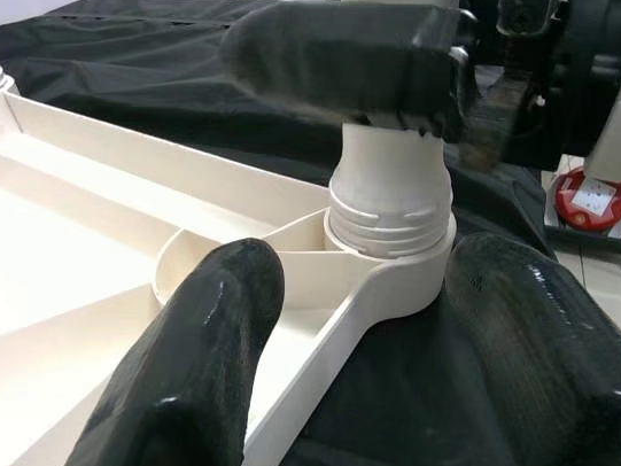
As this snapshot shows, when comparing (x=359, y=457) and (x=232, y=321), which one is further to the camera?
(x=359, y=457)

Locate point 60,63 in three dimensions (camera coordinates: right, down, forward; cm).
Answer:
(-19.2, -13.0, 36.6)

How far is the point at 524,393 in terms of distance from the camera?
0.068 meters

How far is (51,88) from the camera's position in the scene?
13.29 inches

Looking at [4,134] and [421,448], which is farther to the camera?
[4,134]

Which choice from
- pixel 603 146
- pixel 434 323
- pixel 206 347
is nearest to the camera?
pixel 206 347

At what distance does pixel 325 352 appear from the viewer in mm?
153

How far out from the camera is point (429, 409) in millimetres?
155

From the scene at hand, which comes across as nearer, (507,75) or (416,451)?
(507,75)

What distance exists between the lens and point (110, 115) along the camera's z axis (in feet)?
1.018

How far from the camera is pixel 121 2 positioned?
60.3 cm

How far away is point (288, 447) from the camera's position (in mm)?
148

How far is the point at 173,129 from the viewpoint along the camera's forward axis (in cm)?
29.4

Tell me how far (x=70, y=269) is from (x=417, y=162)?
6.47 inches

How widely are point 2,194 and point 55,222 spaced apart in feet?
0.159

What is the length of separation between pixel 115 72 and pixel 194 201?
0.162 m

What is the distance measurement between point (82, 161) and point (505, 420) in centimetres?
27.2

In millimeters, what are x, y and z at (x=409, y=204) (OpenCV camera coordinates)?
(35, -10, 165)

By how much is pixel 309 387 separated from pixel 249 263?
0.077m

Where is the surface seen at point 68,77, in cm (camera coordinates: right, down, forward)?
(-17.6, -11.3, 34.6)

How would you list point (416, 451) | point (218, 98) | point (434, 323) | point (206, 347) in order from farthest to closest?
1. point (218, 98)
2. point (434, 323)
3. point (416, 451)
4. point (206, 347)

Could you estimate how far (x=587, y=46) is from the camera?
0.332 feet
